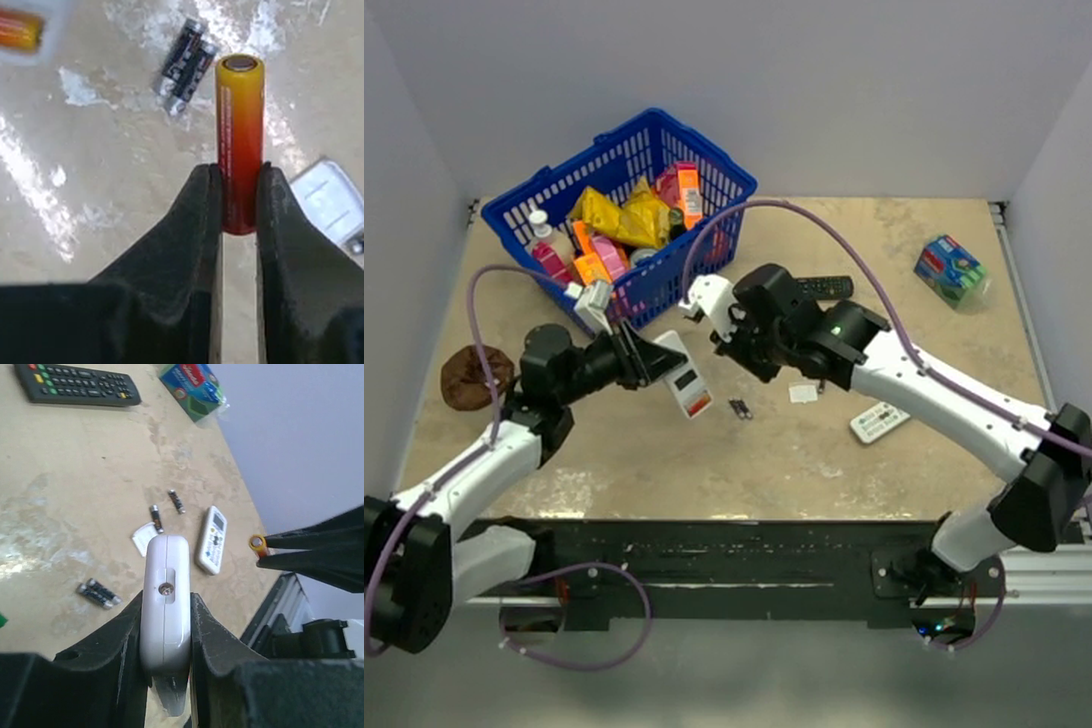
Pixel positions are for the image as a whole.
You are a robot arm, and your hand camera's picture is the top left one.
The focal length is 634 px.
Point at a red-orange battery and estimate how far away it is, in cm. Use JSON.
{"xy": [239, 116], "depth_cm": 13.2}
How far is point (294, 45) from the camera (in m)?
0.35
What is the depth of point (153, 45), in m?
0.33
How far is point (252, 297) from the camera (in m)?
0.37
